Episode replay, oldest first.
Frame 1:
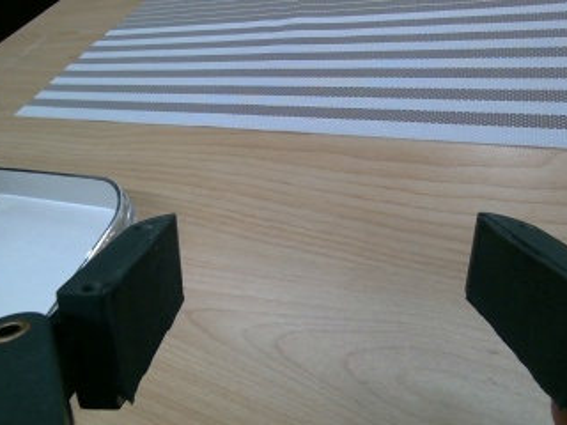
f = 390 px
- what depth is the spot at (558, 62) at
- 22.7 cm from the camera.
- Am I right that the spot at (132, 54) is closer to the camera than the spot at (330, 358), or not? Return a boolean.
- false
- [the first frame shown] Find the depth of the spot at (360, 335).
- I'd say 15.5 cm.
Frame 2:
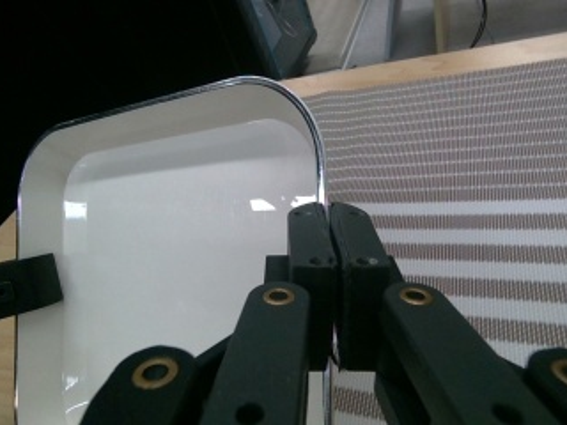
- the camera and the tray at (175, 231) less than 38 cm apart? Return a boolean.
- true
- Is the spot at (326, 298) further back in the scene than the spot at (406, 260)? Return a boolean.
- false
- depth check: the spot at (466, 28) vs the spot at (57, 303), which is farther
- Farther: the spot at (466, 28)
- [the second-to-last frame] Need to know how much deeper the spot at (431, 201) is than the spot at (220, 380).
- By about 2.9 cm.
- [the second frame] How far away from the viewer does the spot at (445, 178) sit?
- It's 25.8 cm away.
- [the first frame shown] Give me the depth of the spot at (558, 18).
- About 25.5 cm from the camera.
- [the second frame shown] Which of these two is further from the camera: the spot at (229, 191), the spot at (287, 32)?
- Looks like the spot at (287, 32).
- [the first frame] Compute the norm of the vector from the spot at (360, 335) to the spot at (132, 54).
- I'd say 34.9 cm.
